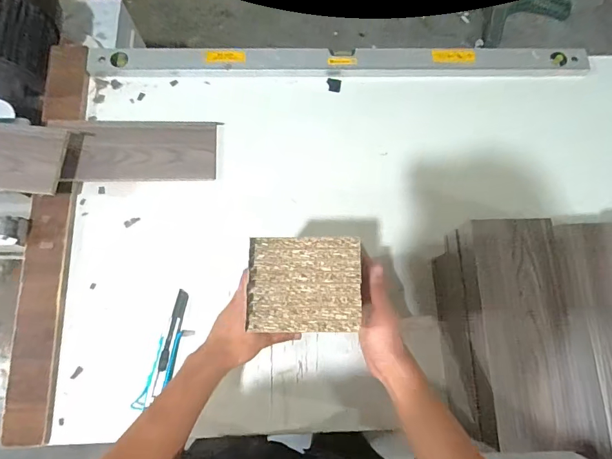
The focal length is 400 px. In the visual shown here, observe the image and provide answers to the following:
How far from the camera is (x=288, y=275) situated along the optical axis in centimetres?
40.4

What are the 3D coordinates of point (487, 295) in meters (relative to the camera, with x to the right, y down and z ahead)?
(0.244, 0.089, 0.532)

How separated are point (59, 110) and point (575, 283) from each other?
35.27 inches

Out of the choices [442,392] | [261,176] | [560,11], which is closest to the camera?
[442,392]

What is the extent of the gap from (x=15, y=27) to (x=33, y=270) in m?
0.55

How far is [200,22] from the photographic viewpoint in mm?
1643

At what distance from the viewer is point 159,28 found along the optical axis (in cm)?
164.0

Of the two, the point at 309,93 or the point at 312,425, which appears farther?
the point at 309,93

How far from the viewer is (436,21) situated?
1724mm

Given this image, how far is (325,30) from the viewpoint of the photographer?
167.5 centimetres

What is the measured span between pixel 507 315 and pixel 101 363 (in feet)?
2.06

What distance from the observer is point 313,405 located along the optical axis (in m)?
0.66

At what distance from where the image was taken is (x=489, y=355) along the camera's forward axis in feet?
1.70

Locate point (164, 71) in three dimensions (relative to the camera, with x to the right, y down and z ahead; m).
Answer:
(-0.278, -0.311, 0.776)

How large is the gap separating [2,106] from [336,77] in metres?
0.61

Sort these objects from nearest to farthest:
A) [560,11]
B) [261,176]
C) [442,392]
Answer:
1. [442,392]
2. [261,176]
3. [560,11]

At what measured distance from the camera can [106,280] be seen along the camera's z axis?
27.06 inches

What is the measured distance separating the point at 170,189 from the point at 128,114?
0.18 meters

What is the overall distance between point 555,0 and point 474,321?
1669 millimetres

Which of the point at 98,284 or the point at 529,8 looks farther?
the point at 529,8

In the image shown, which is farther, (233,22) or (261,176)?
(233,22)

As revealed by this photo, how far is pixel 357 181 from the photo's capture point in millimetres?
740

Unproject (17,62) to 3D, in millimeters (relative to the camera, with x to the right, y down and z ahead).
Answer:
(-608, -351, 832)
